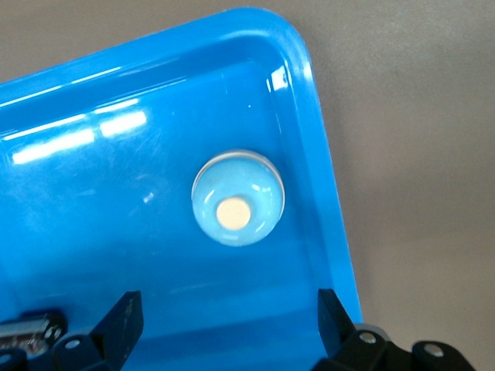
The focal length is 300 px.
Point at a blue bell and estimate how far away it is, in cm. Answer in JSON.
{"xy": [237, 198], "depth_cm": 17.4}
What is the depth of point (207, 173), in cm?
18.5
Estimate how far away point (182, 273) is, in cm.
23.6
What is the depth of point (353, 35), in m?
0.185
